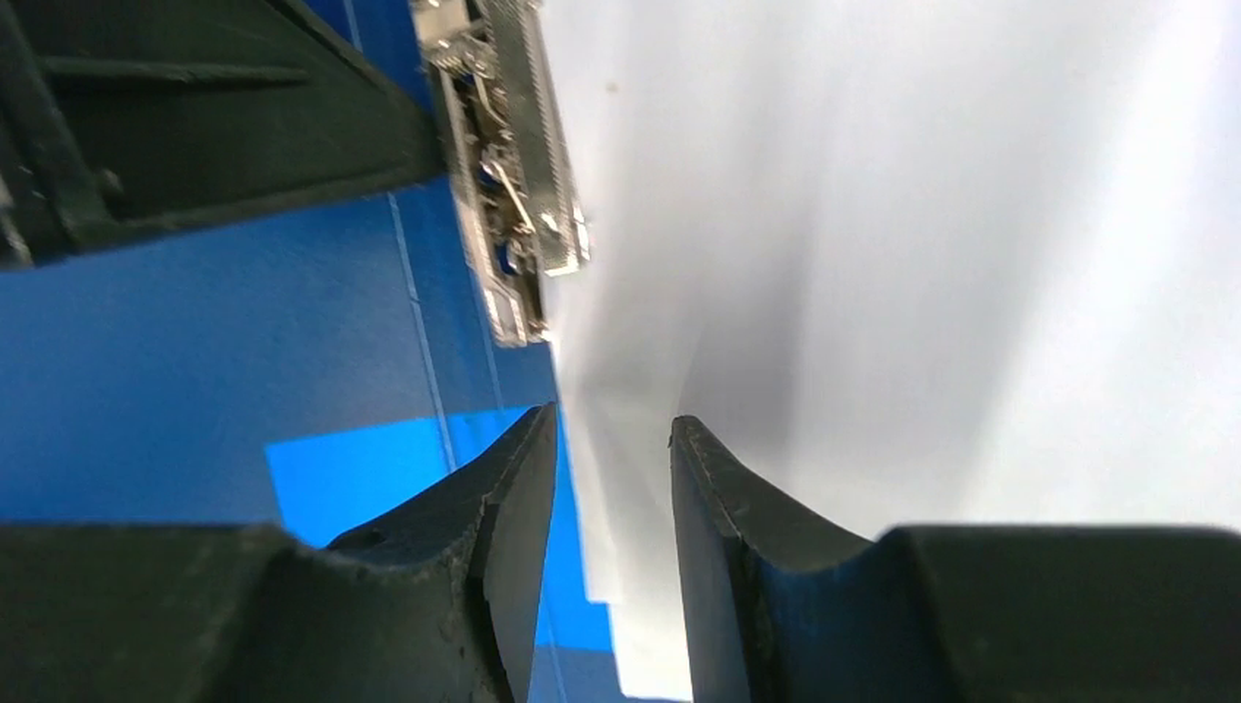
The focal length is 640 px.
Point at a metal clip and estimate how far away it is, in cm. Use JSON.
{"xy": [480, 37], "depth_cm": 14.4}
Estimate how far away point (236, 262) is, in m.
0.18
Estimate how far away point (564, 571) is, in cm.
17.1
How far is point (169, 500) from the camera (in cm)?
21.0
